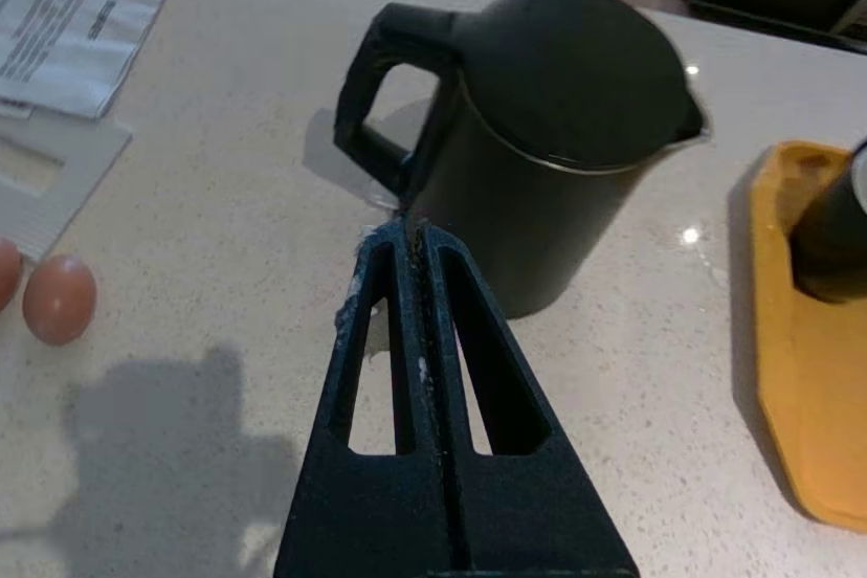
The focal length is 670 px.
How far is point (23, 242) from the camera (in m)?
0.483
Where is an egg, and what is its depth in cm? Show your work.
Pixel: (57, 299)
Opposite edges: (59, 256), (59, 345)
Size in the image = 345 - 256 = 89 px
True size ≈ 5.9 cm
Distance from the camera = focal length * true size / size in the image = 670 * 5.9 / 89 = 44.4 cm
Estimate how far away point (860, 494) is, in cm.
43.8
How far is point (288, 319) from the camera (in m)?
0.471
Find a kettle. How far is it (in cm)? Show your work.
Pixel: (563, 106)
Opposite edges: (406, 5), (619, 207)
Size in the image = sqrt((619 - 406)^2 + (207 - 5)^2) = 294 px
True size ≈ 15.5 cm
Distance from the camera = focal length * true size / size in the image = 670 * 15.5 / 294 = 35.3 cm
